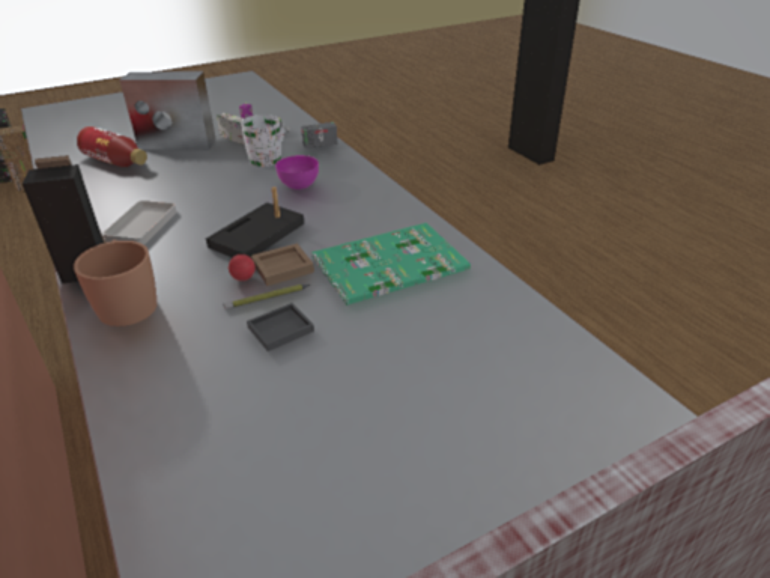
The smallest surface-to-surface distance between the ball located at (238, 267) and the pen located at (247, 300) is 42 millimeters.
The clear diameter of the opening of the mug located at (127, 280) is 88 millimeters.
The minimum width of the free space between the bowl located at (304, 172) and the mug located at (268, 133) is 64 millimeters.
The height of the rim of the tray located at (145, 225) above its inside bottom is 13 millimeters.
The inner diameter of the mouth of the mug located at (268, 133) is 74 millimeters.
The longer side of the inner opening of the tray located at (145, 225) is 122 millimeters.
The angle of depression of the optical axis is 36 deg.
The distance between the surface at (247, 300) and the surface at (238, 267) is 58 millimeters.
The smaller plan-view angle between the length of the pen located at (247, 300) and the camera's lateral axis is 23 deg.
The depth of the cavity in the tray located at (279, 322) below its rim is 8 millimeters.
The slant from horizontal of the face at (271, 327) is 2 deg.
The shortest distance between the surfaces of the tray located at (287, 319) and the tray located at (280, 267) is 72 millimeters.
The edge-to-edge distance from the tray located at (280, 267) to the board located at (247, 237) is 13 millimeters.
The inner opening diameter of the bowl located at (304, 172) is 81 millimeters.
